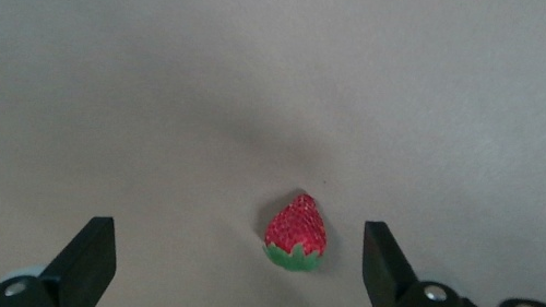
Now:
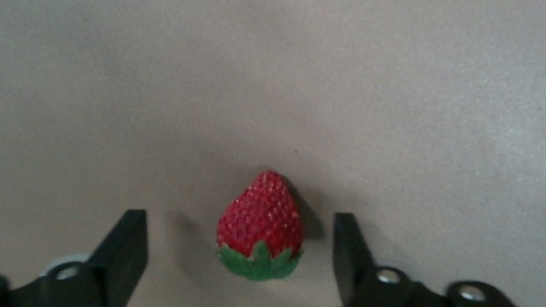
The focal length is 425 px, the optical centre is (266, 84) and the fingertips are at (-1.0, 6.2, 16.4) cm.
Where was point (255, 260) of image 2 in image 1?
[293, 256]
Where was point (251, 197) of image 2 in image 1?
[292, 212]
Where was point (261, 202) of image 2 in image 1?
[300, 217]
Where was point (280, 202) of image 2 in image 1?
[312, 217]
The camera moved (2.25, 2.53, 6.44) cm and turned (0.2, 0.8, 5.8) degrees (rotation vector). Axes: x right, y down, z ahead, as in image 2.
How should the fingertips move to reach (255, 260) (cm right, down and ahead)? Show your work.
Match in image 1: (293, 256)
Lens distortion: small
With the camera's turn undone = (293, 256) rotated by (-0.2, -0.8, -5.8) degrees = (304, 254)
Shift in x = 304 − 255 = 49 px
Pixels from centre = 304 − 266 = 38 px
Depth = (focal length × move right − pixels from centre × move ahead) ÷ shift = (425 × 2.25 − 38 × 6.44) ÷ 49 = (956.25 − 244.72) ÷ 49 = 711.53 ÷ 49 = 14.5 cm
Right of the camera = (x − centre x) × depth ÷ focal length = (255 − 266) × 14.5 ÷ 425 = -0.4 cm
Down from the camera = (y − centre y) × depth ÷ focal length = (260 − 84) × 14.5 ÷ 425 = 6.0 cm
Offset = (right, down, depth) − fingertips = (-0.4, 6.0, 14.5) − (-1.0, 6.2, 16.4) = (0.6, -0.2, -1.9) cm
Would the fingertips close on that exact spot? yes
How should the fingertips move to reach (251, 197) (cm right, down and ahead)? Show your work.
Match in image 1: (292, 212)
Lens distortion: small
With the camera's turn undone = (292, 212) rotated by (-0.2, -0.8, -5.8) degrees = (299, 211)
Shift in x = 299 − 251 = 48 px
Pixels from centre = 299 − 266 = 33 px
Depth = (focal length × move right − pixels from centre × move ahead) ÷ shift = (425 × 2.25 − 33 × 6.44) ÷ 48 = (956.25 − 212.52) ÷ 48 = 743.73 ÷ 48 = 15.5 cm
Right of the camera = (x − centre x) × depth ÷ focal length = (251 − 266) × 15.5 ÷ 425 = -0.5 cm
Down from the camera = (y − centre y) × depth ÷ focal length = (197 − 84) × 15.5 ÷ 425 = 4.1 cm
Offset = (right, down, depth) − fingertips = (-0.5, 4.1, 15.5) − (-1.0, 6.2, 16.4) = (0.5, -2.1, -0.9) cm
Would the fingertips close on that exact spot? no
